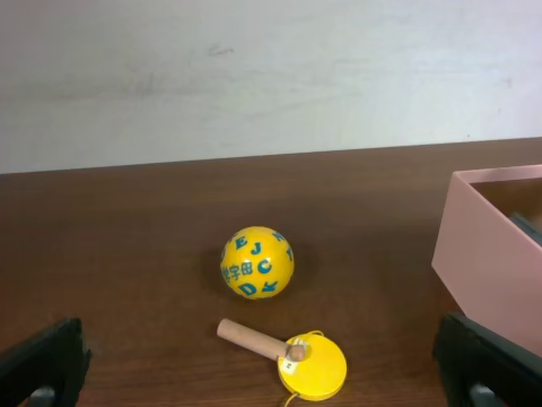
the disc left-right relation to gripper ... right
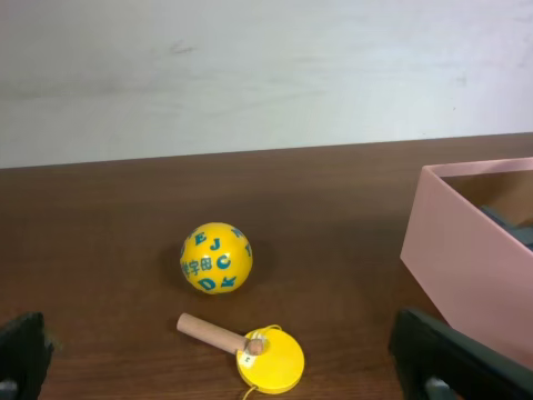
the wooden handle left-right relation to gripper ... left
